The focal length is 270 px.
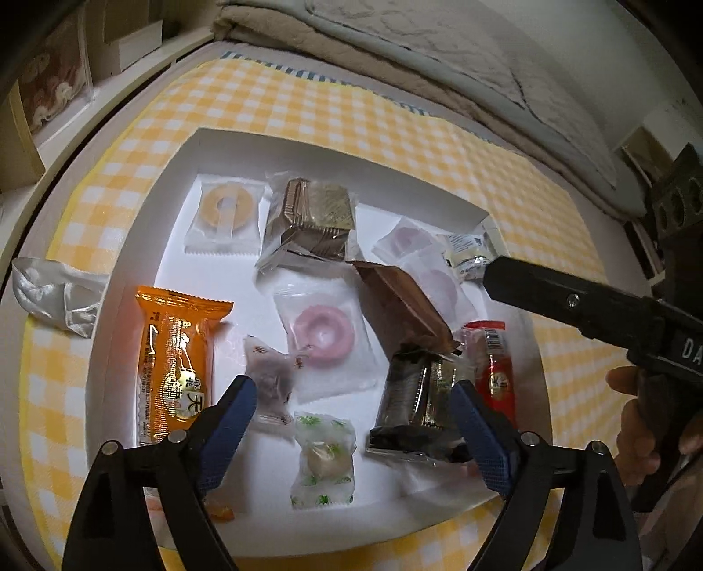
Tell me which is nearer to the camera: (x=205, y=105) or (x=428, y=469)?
(x=428, y=469)

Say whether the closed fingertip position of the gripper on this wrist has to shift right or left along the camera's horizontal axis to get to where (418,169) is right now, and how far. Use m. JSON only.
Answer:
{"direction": "right", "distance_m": 0.081}

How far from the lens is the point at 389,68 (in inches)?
22.52

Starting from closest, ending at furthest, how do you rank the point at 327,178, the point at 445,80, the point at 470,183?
the point at 327,178 < the point at 470,183 < the point at 445,80

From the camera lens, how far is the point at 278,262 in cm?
19.4

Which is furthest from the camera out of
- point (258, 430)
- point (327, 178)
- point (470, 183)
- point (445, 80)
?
point (445, 80)

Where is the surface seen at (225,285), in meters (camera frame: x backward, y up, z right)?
(-0.182, 0.013, -0.086)

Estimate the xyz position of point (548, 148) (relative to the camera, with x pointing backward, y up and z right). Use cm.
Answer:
(-75.0, 59.5, 75.3)

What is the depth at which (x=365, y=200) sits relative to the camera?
25.0cm

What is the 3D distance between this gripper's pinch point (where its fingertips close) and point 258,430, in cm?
7.6

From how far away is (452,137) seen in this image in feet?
1.161

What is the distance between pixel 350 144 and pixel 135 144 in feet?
0.850

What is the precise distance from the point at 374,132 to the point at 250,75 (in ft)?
0.721

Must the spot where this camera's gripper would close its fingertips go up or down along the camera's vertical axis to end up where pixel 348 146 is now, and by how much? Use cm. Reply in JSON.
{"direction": "up", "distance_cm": 21.1}

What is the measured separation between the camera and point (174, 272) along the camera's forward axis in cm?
17.2

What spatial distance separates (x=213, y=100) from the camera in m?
0.261

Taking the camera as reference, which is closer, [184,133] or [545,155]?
[184,133]

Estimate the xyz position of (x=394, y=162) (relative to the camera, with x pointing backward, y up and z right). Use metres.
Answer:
(-0.296, 0.164, 0.051)

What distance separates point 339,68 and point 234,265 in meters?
0.695

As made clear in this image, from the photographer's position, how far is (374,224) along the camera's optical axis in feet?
0.818

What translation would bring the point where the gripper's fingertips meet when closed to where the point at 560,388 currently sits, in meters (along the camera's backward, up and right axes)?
(-0.124, -0.066, 0.250)

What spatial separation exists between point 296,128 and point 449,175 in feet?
0.645

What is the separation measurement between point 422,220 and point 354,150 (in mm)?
111

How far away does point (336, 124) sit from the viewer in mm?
287

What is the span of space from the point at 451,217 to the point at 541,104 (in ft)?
3.305

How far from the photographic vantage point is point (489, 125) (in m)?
0.708

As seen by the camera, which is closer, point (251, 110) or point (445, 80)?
point (251, 110)
